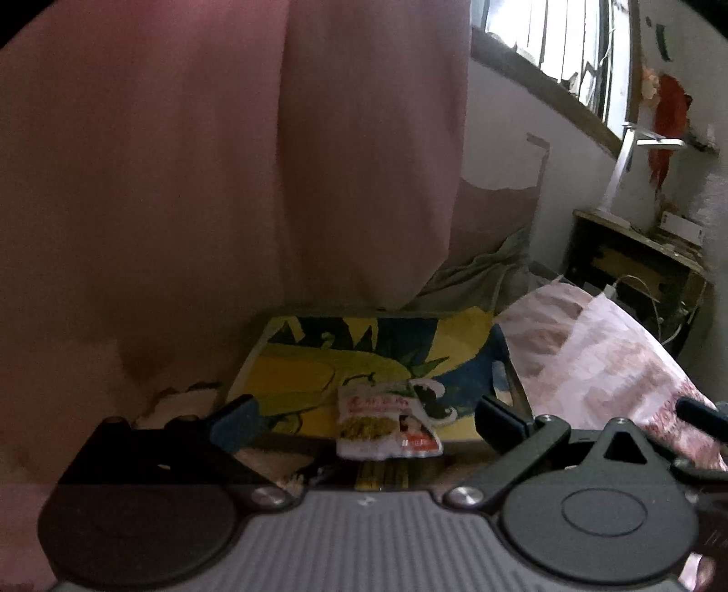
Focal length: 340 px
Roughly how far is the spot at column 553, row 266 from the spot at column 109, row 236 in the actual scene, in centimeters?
Approx. 99.2 cm
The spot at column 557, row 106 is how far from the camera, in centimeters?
Approx. 60.0 cm
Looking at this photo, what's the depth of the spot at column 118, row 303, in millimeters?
Approx. 349 mm
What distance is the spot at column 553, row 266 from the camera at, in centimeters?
Approx. 84.9 cm
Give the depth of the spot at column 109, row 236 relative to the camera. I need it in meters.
Approx. 0.306 m
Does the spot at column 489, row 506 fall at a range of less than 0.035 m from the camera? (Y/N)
N
